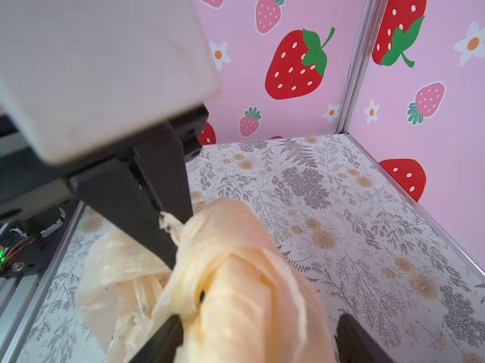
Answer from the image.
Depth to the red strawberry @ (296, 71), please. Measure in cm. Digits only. 66.5
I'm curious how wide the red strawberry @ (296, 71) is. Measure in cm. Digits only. 15.9
